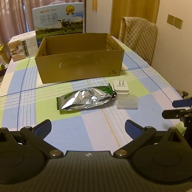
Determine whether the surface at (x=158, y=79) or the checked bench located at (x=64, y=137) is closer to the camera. checked bench located at (x=64, y=137)
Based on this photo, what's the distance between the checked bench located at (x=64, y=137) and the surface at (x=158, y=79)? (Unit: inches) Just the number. 19.6
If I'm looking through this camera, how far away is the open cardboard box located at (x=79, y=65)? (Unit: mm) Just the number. 406
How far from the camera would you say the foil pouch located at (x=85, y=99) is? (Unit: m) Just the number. 0.353
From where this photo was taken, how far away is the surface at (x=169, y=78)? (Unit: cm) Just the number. 91.5
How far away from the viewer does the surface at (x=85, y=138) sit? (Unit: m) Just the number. 0.299
